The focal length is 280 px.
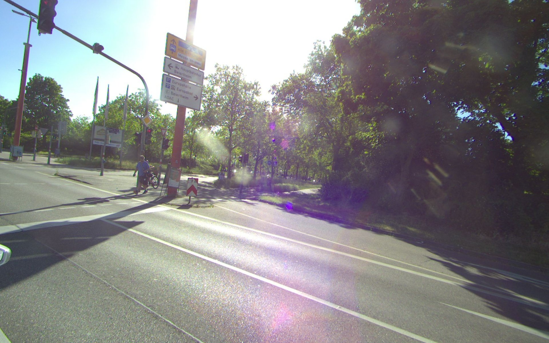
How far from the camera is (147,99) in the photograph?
40084 millimetres

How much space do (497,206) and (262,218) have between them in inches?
364

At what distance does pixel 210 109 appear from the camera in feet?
112

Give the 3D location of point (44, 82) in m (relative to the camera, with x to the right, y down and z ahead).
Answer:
(-44.32, -17.82, 54.10)

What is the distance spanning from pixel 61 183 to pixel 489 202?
18.9 meters

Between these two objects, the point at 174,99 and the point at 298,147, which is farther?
the point at 298,147

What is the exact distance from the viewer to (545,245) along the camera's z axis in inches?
384

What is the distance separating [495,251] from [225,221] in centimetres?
858

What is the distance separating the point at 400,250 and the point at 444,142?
837cm

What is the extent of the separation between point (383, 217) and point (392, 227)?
188cm

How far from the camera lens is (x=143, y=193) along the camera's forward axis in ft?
44.3

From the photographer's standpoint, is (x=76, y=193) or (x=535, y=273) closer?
(x=535, y=273)

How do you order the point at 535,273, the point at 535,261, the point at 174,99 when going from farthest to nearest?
1. the point at 174,99
2. the point at 535,261
3. the point at 535,273

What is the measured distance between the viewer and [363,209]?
14.7 metres

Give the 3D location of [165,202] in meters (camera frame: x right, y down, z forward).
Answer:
(-4.59, 0.93, 11.76)

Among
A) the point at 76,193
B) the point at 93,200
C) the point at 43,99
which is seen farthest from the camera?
the point at 43,99

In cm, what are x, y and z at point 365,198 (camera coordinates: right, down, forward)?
(497, 104, 1564)

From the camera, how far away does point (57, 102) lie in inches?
2087

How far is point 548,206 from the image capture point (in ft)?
34.8

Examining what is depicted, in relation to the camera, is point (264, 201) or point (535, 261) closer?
point (535, 261)

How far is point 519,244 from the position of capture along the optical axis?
1003 centimetres

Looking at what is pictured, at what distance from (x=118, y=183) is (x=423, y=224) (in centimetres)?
1687

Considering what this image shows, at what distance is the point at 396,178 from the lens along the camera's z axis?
1567cm
